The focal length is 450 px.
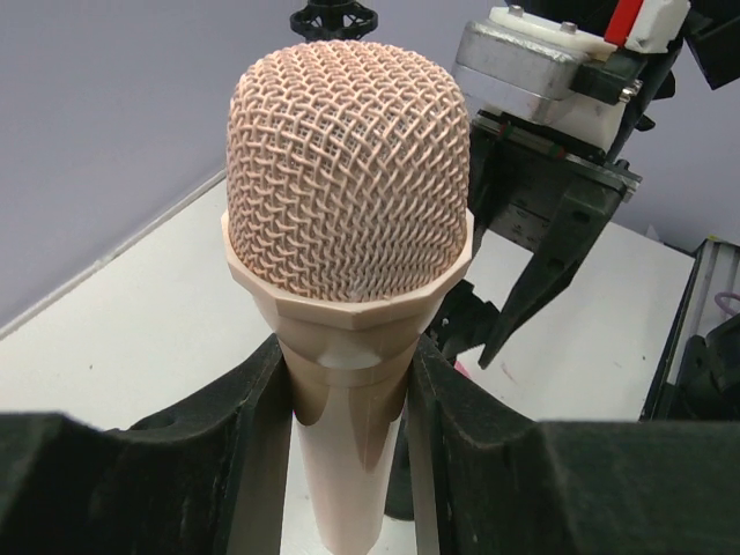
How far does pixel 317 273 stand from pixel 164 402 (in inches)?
20.77

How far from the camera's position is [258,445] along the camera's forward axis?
8.7 cm

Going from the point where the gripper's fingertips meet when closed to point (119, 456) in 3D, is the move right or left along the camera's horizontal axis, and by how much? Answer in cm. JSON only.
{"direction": "left", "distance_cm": 1.8}

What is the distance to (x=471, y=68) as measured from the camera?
0.163 metres

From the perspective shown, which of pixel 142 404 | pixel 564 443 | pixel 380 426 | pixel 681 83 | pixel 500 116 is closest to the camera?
pixel 564 443

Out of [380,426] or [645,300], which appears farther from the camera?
[645,300]

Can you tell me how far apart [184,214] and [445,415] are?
72.6cm

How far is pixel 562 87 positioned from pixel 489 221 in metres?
0.126

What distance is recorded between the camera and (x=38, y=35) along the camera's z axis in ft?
1.570

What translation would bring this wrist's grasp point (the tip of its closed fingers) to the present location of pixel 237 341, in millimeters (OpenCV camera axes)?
(-168, 57, 434)

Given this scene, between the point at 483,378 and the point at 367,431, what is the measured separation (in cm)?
46.2

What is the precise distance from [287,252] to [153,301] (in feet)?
1.998

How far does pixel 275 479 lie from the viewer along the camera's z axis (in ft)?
0.337

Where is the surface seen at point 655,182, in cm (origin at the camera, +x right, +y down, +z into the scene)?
(43.9, -15.7, 69.7)

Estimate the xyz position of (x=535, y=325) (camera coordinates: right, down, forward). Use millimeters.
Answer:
(220, 57, 609)

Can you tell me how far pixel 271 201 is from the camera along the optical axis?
78 millimetres

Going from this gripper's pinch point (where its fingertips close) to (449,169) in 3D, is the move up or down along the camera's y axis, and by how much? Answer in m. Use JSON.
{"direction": "up", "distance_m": 0.040}

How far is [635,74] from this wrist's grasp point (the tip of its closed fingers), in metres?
0.131

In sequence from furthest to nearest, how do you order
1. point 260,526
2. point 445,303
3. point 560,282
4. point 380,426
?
point 445,303 > point 560,282 > point 380,426 > point 260,526

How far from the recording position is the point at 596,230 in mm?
200

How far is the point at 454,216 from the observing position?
87mm

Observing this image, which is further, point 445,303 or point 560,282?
point 445,303

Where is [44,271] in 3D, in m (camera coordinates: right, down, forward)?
(-0.444, -0.016, 0.606)

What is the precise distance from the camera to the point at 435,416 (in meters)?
0.080

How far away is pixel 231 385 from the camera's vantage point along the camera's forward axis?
95 millimetres

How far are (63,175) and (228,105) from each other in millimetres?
279

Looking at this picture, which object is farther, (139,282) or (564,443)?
(139,282)
